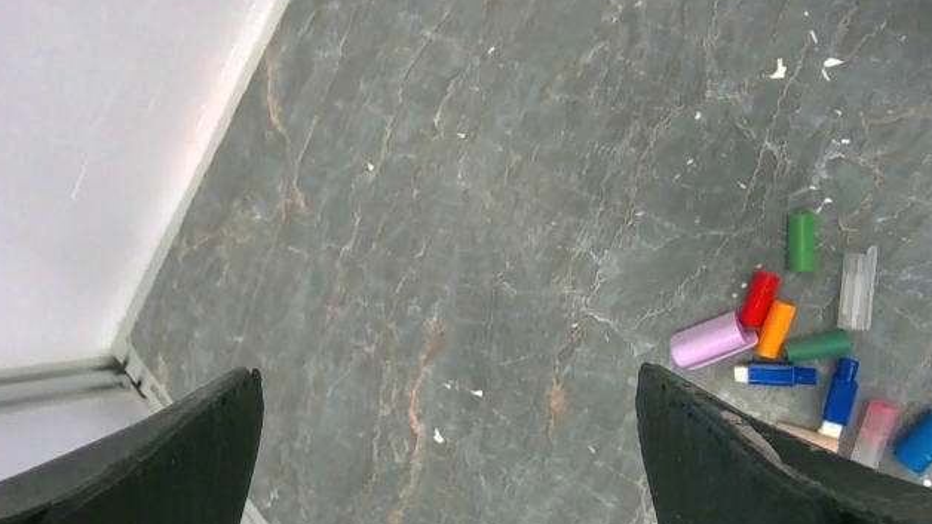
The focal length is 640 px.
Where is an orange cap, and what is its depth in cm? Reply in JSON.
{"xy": [779, 318], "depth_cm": 34.5}
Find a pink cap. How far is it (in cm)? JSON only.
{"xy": [714, 340], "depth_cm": 35.0}
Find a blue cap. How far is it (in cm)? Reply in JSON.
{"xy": [928, 440], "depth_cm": 31.0}
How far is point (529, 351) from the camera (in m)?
0.43
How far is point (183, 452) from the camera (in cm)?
10.5
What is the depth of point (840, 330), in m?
0.33
